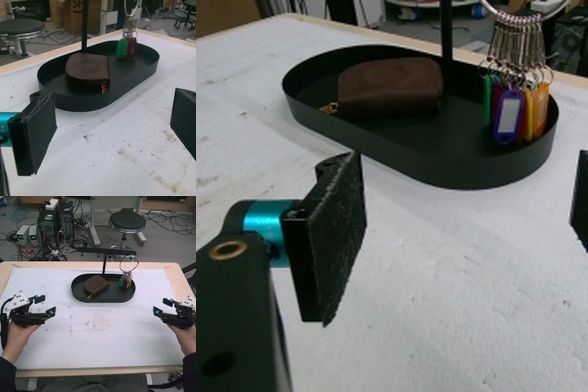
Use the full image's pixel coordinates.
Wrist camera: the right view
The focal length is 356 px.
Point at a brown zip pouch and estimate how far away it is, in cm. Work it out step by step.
Pixel: (388, 84)
Edges: (339, 91), (443, 82)
Apparent span = sqrt((443 - 339)**2 + (91 - 82)**2) = 104 px
Actual span ~ 10.4 cm
Distance = focal length * actual span / apparent span = 356 * 10.4 / 104 = 35.6 cm
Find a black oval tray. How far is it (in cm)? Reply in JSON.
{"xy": [461, 175], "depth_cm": 26.2}
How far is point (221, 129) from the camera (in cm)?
35.7
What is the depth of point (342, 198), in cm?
9.1
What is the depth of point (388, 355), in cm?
18.0
